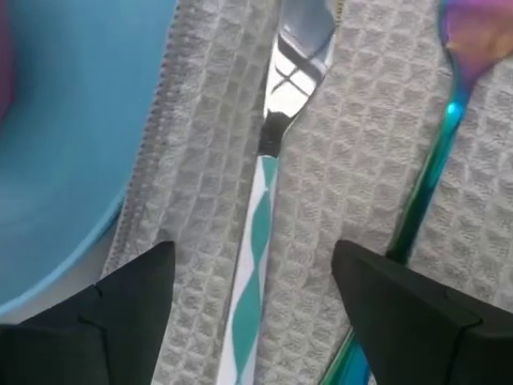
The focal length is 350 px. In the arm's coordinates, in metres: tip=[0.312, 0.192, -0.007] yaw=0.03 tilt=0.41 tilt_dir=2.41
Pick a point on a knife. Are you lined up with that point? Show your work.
Knife: at (265, 182)
Going straight down, the gripper lands at: (256, 253)
Offset right in the picture ≈ 0.002 m
Offset up in the picture ≈ 0.022 m
Picture right, in the arm's axes = (cos(yaw), sin(yaw)) = (cos(0.03), sin(0.03)) = (1.000, 0.030)
Picture up, in the arm's axes = (-sin(yaw), cos(yaw)) = (-0.030, 1.000)
Move = offset right × picture right + offset up × picture up = 0.002 × (1.000, 0.030) + 0.022 × (-0.030, 1.000) = (0.001, 0.022) m
Goal = tip + move = (0.312, 0.192) + (0.001, 0.022) = (0.313, 0.214) m
Distance to move = √(0.001² + 0.022²) = 0.022 m
Lined up (within 0.02 m)? 0.022 ≥ 0.02, so no
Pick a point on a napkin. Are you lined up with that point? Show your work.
Napkin: at (367, 182)
Going straight down, the gripper lands at: (256, 253)
Offset right in the picture ≈ 0.032 m
Offset up in the picture ≈ 0.023 m
Picture right, in the arm's axes = (cos(yaw), sin(yaw)) = (cos(0.03), sin(0.03)) = (1.000, 0.030)
Picture up, in the arm's axes = (-sin(yaw), cos(yaw)) = (-0.030, 1.000)
Move = offset right × picture right + offset up × picture up = 0.032 × (1.000, 0.030) + 0.023 × (-0.030, 1.000) = (0.031, 0.024) m
Goal = tip + move = (0.312, 0.192) + (0.031, 0.024) = (0.343, 0.216) m
Distance to move = √(0.031² + 0.024²) = 0.039 m
Lined up (within 0.02 m)? 0.039 ≥ 0.02, so no
